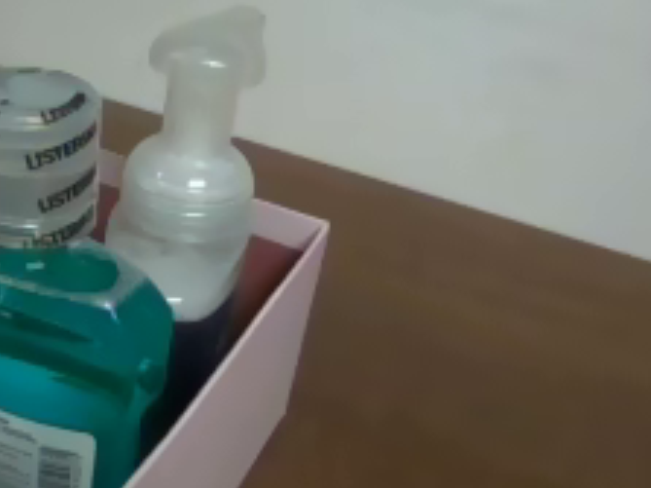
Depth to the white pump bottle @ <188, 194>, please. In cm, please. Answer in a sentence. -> From where the picture was taken, the white pump bottle @ <188, 194> is about 28.8 cm away.
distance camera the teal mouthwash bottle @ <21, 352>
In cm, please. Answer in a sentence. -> The teal mouthwash bottle @ <21, 352> lies at roughly 21.5 cm from the camera.
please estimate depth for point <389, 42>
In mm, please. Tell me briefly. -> The depth of point <389, 42> is 613 mm.
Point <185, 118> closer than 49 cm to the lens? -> Yep.
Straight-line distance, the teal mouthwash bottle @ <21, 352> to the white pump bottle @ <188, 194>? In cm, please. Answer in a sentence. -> The 3D distance between the teal mouthwash bottle @ <21, 352> and the white pump bottle @ <188, 194> comes to 8.9 cm.
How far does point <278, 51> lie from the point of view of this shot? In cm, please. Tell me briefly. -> Point <278, 51> is at a depth of 63.6 cm.
